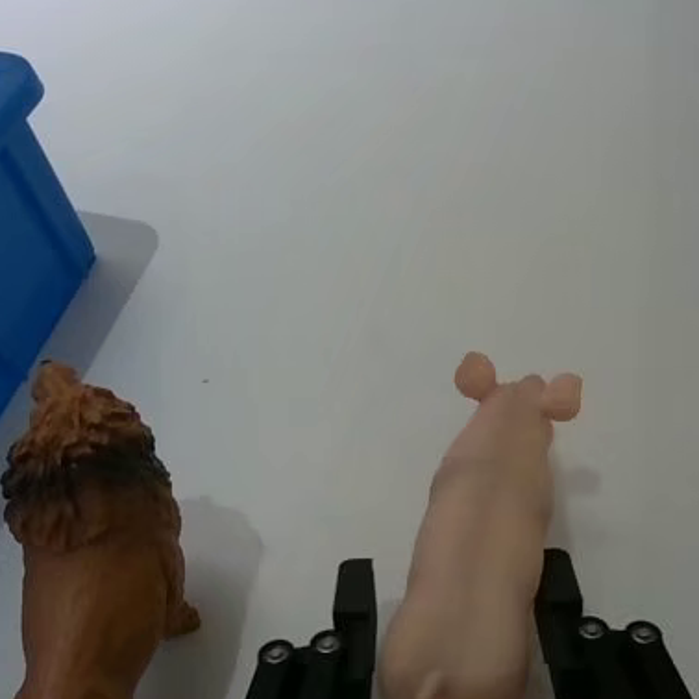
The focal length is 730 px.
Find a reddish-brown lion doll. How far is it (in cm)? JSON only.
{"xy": [87, 601], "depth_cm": 14.2}
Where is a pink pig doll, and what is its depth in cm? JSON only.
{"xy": [483, 546], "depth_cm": 15.8}
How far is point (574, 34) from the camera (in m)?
0.34
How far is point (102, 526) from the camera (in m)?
0.14
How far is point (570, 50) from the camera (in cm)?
33.4
